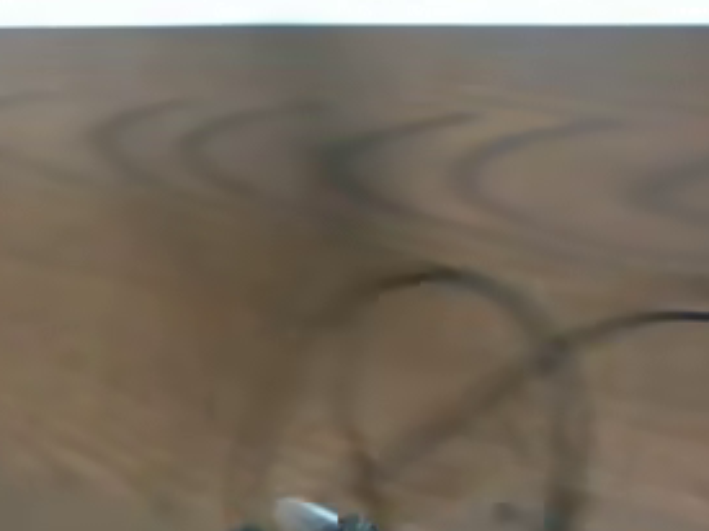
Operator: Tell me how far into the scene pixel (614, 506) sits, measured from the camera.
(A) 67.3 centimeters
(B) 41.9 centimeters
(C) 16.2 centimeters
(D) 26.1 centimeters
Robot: (B)
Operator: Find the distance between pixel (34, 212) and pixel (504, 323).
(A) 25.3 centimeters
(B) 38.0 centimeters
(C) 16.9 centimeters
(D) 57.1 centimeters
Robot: (B)
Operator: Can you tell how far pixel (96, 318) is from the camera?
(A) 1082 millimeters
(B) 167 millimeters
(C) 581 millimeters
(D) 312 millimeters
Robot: (C)
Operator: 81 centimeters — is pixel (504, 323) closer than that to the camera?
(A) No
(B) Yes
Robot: (B)
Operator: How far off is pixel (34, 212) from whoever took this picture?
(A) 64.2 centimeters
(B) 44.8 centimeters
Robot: (A)
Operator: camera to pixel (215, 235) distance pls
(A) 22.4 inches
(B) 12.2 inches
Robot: (A)
